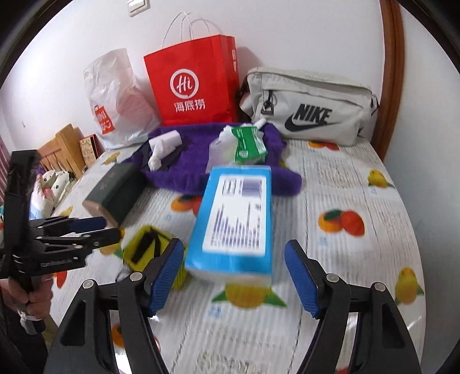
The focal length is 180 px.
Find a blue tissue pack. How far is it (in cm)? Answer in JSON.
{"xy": [230, 242], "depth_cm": 17.8}
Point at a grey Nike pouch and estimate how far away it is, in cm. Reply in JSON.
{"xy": [309, 105], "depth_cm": 34.7}
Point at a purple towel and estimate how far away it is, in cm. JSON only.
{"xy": [187, 177], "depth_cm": 29.7}
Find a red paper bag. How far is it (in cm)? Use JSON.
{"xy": [194, 76], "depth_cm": 36.3}
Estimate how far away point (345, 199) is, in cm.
27.0
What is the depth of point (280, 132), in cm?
41.2
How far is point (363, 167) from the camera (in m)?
0.33
